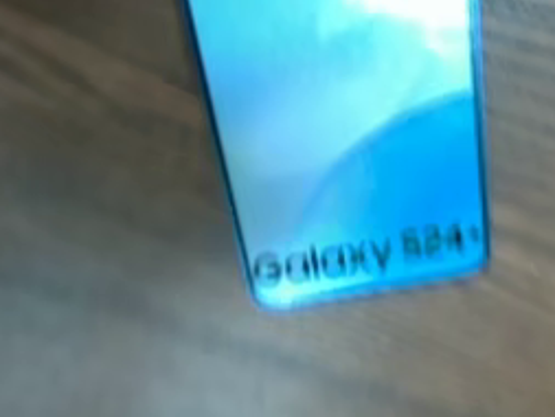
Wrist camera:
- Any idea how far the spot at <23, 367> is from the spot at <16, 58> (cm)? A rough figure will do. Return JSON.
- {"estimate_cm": 10}
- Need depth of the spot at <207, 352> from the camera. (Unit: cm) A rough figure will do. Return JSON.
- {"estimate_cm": 24}
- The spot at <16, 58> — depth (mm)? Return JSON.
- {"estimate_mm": 202}
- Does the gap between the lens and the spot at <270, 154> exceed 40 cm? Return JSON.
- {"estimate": false}
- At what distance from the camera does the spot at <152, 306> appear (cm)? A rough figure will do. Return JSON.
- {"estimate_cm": 23}
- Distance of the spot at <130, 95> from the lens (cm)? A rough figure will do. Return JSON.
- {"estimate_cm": 21}
